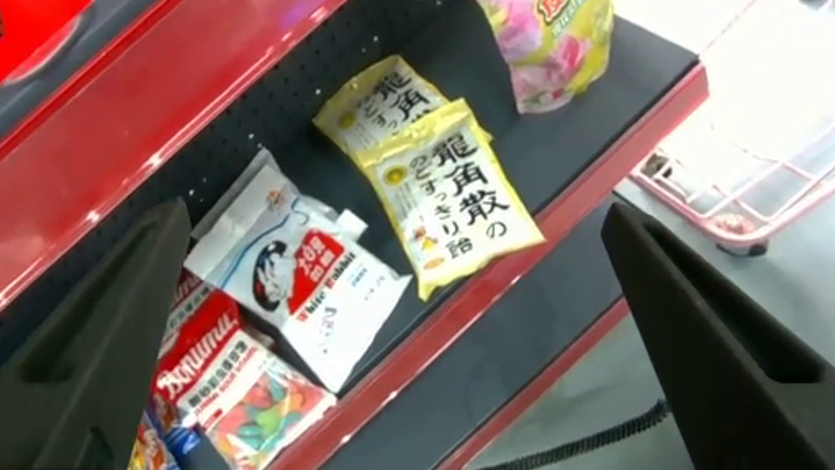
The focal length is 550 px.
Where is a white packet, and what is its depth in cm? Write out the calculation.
Location: (274, 253)
Edges: (222, 214), (374, 336)
Size in the image = √((374 − 222)² + (336 − 214)²) = 195 px
Real size ≈ 21.0 cm
Distance = focal length × real size / size in the image = 550 × 21.0 / 195 = 59.2 cm
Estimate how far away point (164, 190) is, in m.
0.608
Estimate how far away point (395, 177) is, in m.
0.586
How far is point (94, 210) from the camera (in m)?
0.196
